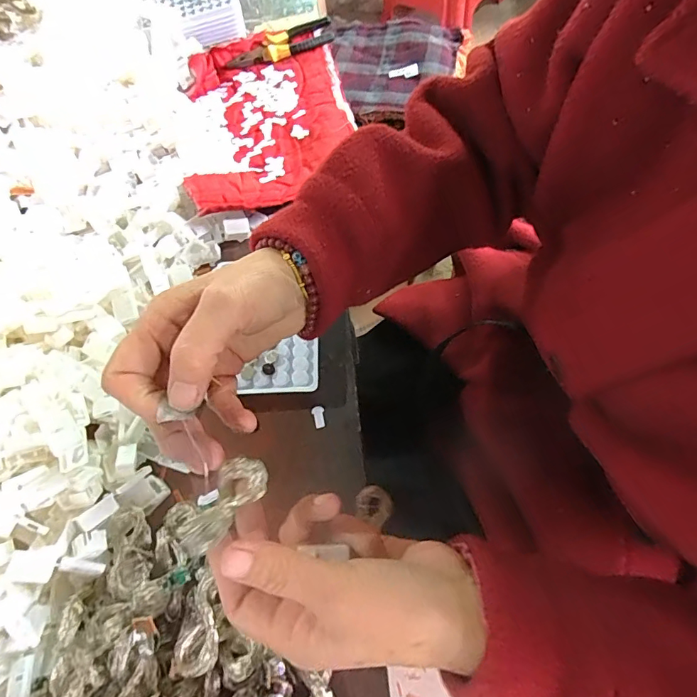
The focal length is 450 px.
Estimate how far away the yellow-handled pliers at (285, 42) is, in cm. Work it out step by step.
Edge pixels: (226, 62), (332, 33)
True span across the view ≈ 14.5 cm
Span in the image = sqrt((332 - 226)^2 + (62 - 33)^2) = 110 px
Distance = focal length * true span / span in the image = 450 * 14.5 / 110 = 59.3 cm
